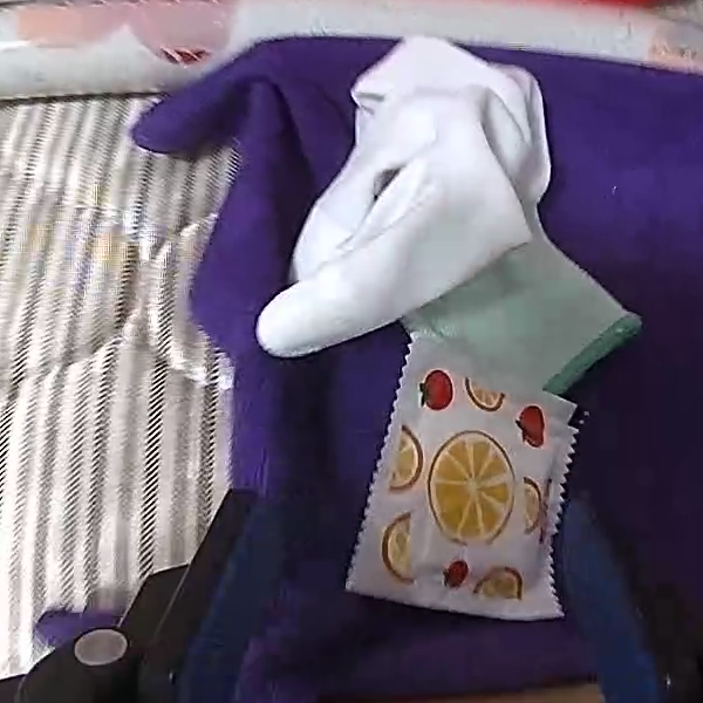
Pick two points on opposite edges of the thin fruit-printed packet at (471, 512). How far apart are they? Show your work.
Physical size ≈ 6.3 cm
Edges: (450, 610), (501, 382)
Size in pixels = √((501 - 450)² + (610 - 382)²) = 234 px
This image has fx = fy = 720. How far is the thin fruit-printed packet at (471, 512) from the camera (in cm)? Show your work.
Distance from the camera = focal length × physical size / size in pixels = 720 × 6.3 / 234 = 19.4 cm
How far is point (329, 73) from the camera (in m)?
0.233
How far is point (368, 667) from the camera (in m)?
0.144
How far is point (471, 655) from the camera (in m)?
0.155
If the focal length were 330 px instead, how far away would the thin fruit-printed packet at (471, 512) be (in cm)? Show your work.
Distance from the camera = focal length × physical size / size in pixels = 330 × 6.3 / 234 = 8.9 cm
